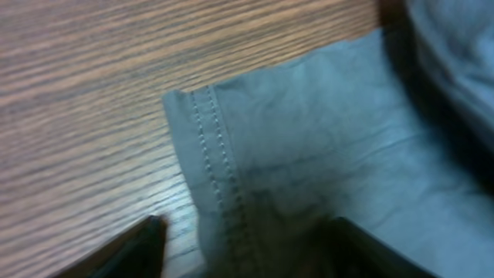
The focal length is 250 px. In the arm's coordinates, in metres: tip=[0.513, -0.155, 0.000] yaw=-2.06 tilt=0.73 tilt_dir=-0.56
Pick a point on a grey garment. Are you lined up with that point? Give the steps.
Grey garment: pixel (311, 146)
Going straight down, the gripper lands at: (243, 229)
Error right in the image ~ 0.030 m
Error up in the image ~ 0.035 m
Image right, in the arm's axes = (cos(yaw), sin(yaw)) = (cos(-2.06), sin(-2.06)) = (-0.470, -0.883)
Image up, in the arm's axes = (-sin(yaw), cos(yaw)) = (0.883, -0.470)
Move = error right * image right + error up * image up = 0.030 * (-0.470, -0.883) + 0.035 * (0.883, -0.470) = (0.017, -0.043) m
New position = tip + move = (0.513, -0.155) + (0.017, -0.043) = (0.530, -0.198) m
Length of the move = sqrt(0.017**2 + (-0.043)**2) = 0.046 m
Lined up (within 0.02 m)? 0.046 >= 0.02, so no
